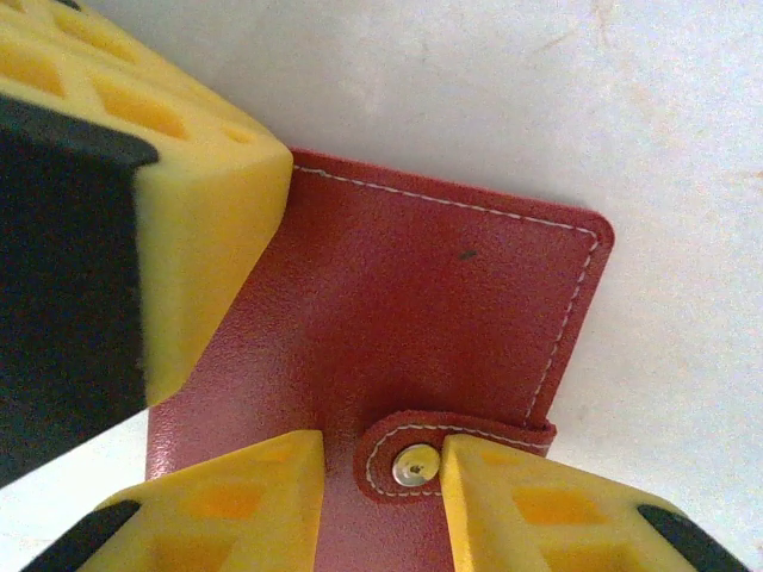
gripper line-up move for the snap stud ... Right: 0.6 centimetres / down: 0.1 centimetres.
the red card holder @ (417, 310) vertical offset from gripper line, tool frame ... Up: 3.0 centimetres.
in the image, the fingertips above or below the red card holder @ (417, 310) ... Below.
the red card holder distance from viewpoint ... 8.6 centimetres.
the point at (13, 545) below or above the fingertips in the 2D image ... Below.
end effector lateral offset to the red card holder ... Right: 0.6 centimetres.
